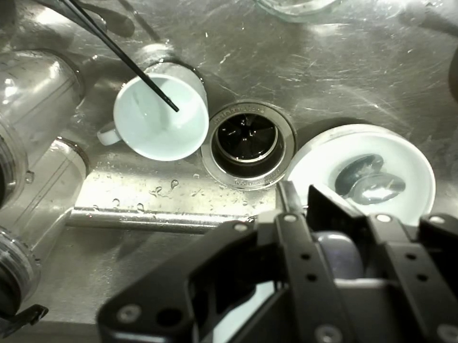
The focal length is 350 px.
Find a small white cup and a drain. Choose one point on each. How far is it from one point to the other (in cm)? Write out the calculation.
Small white cup: at (164, 134), depth ≈ 34.0 cm
Drain: at (249, 144), depth ≈ 45.0 cm
Gap across the image ≈ 8.4 cm
Depth gap = 45.0 − 34.0 = 11.0 cm
Total distance = √(gap across the image² + depth gap²) = √(8.4² + 11.0²) = 13.8 cm
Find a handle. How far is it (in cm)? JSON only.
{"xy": [109, 137], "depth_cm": 34.1}
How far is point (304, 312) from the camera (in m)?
0.076
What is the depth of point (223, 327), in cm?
11.4
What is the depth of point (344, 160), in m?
0.381
